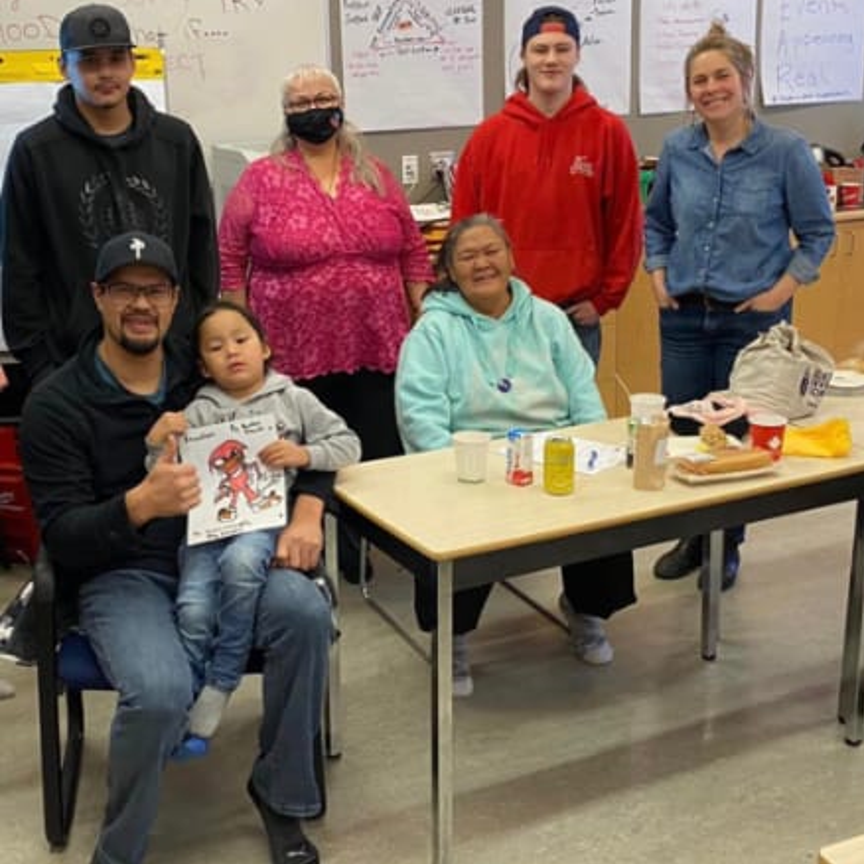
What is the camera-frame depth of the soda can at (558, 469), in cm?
271.3
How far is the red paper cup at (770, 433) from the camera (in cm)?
291.6
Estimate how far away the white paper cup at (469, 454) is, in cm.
278.7
